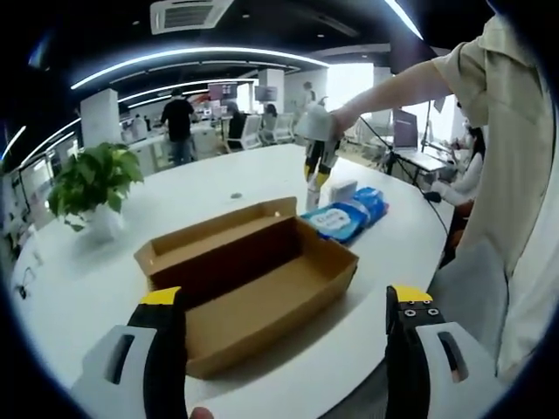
### Camera-to-small white carton near [343, 188] range? Use meters. Roughly is fine.
The camera is separated from the small white carton near [343, 188] by 0.54 m.

### How far from the camera would you say pixel [300, 58] is? Use meters. Roughly is fine.
Along the camera's viewing axis, pixel [300, 58] is 3.81 m out.

### Quick one: pixel [278, 65] or the brown cardboard shoe box near [253, 275], which is farther out from the camera?
Seen from the camera, of the brown cardboard shoe box near [253, 275] and pixel [278, 65] the further one is pixel [278, 65].

